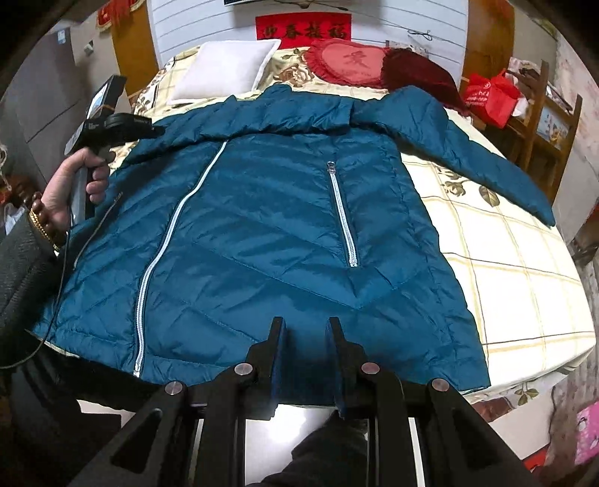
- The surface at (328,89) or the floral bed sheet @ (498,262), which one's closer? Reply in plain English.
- Pretty sure it's the floral bed sheet @ (498,262).
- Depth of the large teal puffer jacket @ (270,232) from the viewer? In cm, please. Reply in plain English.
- The large teal puffer jacket @ (270,232) sits about 20.1 cm away.
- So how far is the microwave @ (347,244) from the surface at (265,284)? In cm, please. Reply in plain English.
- There isn't a microwave in this view.
